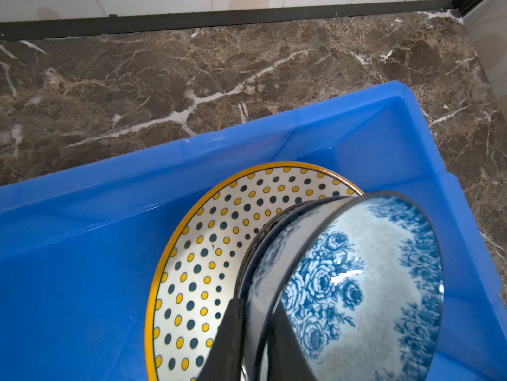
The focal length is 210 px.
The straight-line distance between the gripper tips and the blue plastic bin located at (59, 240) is 17 cm.
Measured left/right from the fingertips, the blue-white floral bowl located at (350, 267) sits 6 cm right.
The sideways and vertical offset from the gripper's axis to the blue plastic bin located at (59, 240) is 15 cm left and 2 cm down.
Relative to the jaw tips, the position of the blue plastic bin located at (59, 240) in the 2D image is higher.
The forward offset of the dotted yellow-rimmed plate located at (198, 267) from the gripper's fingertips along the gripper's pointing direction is 6 cm.
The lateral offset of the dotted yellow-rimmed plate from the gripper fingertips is 4 cm left.
